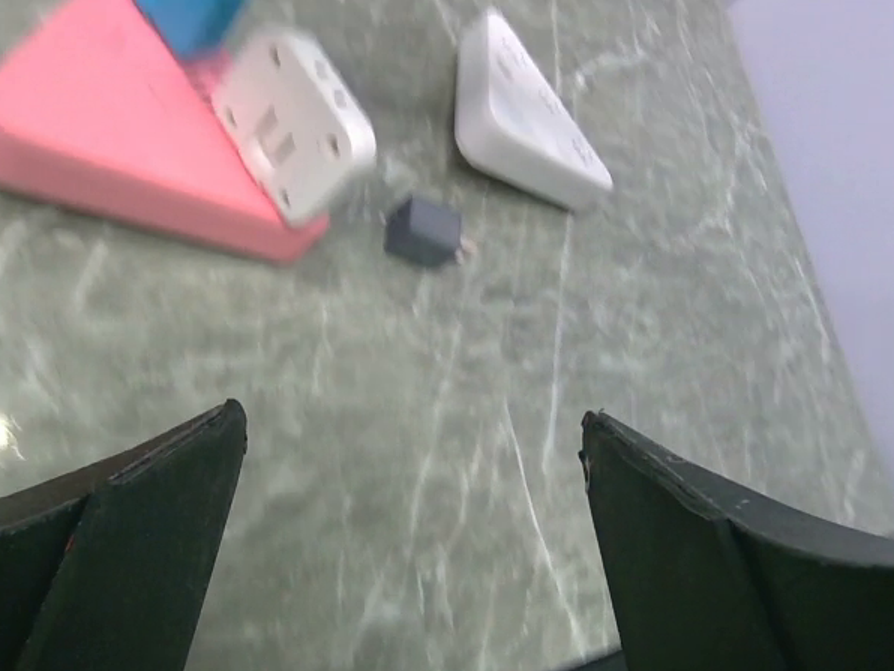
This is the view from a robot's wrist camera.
(1) Suppose the picture is spun 180°: on which side of the white plug at pixel column 294, row 125 does the white triangular block at pixel column 527, row 116 land, left or right?
Solution: left
(2) Which gripper side, left or right, should face away from the white plug at pixel column 294, row 125 for a sideways push, as the camera sees it?
Solution: right
(3) If a point cloud filter discards everything nearer than a cutoff distance, which of the white plug at pixel column 294, row 125 or the white triangular block at pixel column 527, row 116 could survive while the other is cut?
Solution: the white triangular block
